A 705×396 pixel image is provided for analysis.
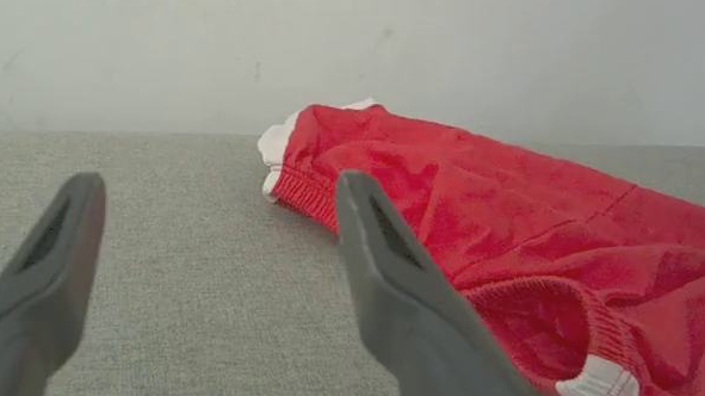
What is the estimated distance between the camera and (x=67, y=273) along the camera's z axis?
7.8 centimetres

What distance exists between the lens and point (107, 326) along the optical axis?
240 mm

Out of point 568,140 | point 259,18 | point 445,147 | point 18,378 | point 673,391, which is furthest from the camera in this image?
point 568,140

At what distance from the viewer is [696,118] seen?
2.501 feet

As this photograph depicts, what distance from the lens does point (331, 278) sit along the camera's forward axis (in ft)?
0.975

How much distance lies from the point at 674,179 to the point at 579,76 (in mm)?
218

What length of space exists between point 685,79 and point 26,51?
0.710 m

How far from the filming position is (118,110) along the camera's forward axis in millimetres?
536

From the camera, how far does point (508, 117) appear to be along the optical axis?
68.1 centimetres

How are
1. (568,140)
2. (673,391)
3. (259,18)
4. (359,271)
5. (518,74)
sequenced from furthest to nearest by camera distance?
(568,140)
(518,74)
(259,18)
(673,391)
(359,271)

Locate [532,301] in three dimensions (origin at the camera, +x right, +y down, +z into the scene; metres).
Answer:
(0.076, 0.044, 0.274)

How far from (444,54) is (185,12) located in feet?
0.870

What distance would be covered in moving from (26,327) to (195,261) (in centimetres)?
21.9

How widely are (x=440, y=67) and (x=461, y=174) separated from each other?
0.309 metres

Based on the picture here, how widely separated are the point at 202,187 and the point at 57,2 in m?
0.257

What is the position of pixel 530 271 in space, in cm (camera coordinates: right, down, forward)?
(8.1, 3.3, 29.4)

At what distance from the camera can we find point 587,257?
0.999ft

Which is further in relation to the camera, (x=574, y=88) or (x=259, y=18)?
(x=574, y=88)

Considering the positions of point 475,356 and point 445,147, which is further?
point 445,147

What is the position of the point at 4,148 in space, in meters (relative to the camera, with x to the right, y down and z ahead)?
(-0.228, -0.031, 0.349)

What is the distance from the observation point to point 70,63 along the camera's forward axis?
0.495m

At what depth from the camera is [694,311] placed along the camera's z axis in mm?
302

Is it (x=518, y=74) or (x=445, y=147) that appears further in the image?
(x=518, y=74)
